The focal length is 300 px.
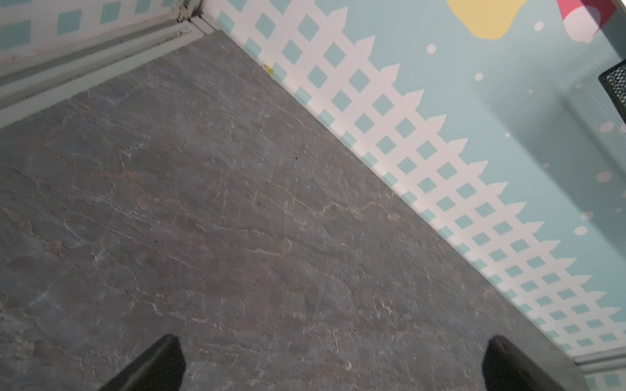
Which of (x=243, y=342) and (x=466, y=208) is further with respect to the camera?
(x=466, y=208)

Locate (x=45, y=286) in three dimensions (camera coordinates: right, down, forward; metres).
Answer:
(-0.191, 0.061, 0.232)

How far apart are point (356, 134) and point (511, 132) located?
27.5 centimetres

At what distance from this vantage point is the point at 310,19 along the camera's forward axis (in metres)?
0.497

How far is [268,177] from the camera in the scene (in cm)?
41.2

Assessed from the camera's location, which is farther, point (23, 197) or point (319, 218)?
point (319, 218)

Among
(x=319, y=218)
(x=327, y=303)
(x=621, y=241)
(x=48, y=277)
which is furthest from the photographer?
(x=621, y=241)

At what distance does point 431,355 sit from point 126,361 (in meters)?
0.382

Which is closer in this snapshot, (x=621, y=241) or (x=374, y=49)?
(x=374, y=49)

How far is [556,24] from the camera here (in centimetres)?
40.5

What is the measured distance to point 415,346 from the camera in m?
0.425

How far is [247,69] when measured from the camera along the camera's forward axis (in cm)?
50.0

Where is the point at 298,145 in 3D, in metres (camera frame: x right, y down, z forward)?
(-0.022, -0.077, 0.484)

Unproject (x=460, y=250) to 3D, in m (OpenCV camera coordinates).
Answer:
(0.344, 0.119, 0.688)

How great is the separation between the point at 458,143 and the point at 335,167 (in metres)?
0.239

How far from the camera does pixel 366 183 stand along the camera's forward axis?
55.0cm

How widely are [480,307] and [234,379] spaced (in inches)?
20.10

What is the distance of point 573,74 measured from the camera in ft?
1.420

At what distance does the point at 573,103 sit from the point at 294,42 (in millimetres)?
471

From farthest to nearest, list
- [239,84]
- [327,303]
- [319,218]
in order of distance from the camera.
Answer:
[239,84] > [319,218] > [327,303]

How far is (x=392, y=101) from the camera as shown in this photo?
1.758ft

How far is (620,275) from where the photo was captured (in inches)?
23.84

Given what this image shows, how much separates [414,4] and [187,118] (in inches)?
14.36
